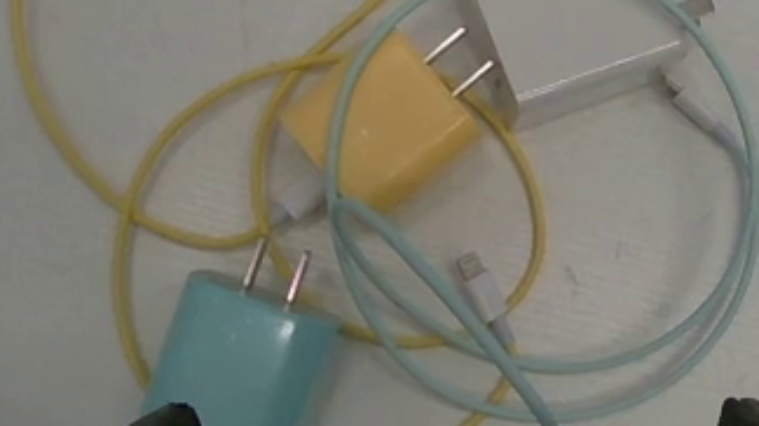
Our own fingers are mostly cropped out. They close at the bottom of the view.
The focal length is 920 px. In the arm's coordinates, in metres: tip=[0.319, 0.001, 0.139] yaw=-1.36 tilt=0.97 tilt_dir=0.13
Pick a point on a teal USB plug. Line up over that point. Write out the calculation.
Teal USB plug: pixel (244, 356)
Spot straight below the gripper: (429, 400)
Error right in the image ≈ -0.050 m
Error up in the image ≈ 0.012 m
Image right, in the arm's axes = (cos(yaw), sin(yaw)) = (cos(-1.36), sin(-1.36)) = (0.209, -0.978)
Image up, in the arm's axes = (-sin(yaw), cos(yaw)) = (0.978, 0.209)
Move = error right * image right + error up * image up = -0.050 * (0.209, -0.978) + 0.012 * (0.978, 0.209) = (0.001, 0.051) m
Target = tip + move = (0.319, 0.001) + (0.001, 0.051) = (0.320, 0.052) m
Distance to move = sqrt(0.001^2 + 0.051^2) = 0.051 m
Lined up to begin with (within 0.02 m)? 0.051 >= 0.02, so no
